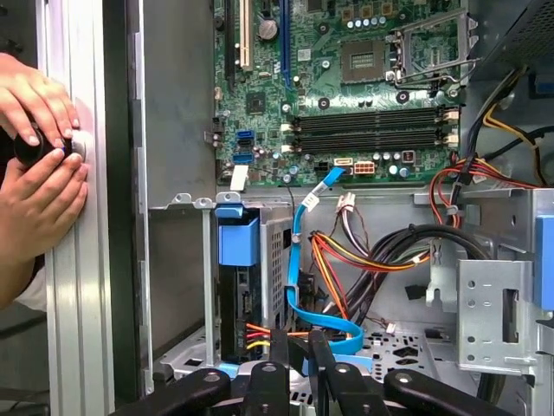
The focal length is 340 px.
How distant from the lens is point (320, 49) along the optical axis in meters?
0.34

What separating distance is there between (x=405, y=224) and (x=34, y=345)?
4.913 ft

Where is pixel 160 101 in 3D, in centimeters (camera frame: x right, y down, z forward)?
(-9.8, -9.3, 28.7)

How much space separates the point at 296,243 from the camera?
0.30 meters

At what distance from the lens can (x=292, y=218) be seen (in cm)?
30.1

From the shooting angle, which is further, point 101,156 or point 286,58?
point 101,156

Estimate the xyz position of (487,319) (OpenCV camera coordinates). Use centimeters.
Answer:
(11.1, 5.6, 17.9)

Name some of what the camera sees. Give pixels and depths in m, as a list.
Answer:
- disk [239,287]: 0.227 m

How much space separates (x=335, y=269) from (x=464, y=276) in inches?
7.19

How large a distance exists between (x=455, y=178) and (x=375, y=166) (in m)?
0.07

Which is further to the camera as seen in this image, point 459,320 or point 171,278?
point 171,278

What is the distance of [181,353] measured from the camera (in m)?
0.26

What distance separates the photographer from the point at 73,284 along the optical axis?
45.6 cm

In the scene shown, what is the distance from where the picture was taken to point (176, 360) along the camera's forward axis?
0.805 feet

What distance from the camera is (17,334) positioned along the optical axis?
1223 millimetres

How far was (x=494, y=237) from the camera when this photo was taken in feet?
0.74

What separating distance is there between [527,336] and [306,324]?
0.625ft
